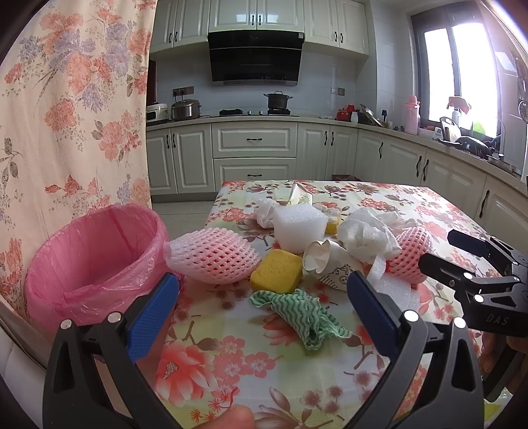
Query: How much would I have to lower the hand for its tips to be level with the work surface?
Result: about 0.11 m
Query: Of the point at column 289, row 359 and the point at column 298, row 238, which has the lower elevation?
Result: the point at column 289, row 359
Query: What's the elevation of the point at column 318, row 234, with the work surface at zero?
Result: about 0.04 m
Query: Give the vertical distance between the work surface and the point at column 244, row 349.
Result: about 0.00 m
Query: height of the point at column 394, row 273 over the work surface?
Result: about 0.04 m
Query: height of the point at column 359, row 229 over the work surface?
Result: about 0.08 m
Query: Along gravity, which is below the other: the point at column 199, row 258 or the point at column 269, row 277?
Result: the point at column 269, row 277
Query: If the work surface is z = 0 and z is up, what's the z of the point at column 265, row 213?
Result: about 0.03 m
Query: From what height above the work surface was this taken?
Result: about 0.20 m
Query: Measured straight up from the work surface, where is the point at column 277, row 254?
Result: about 0.03 m
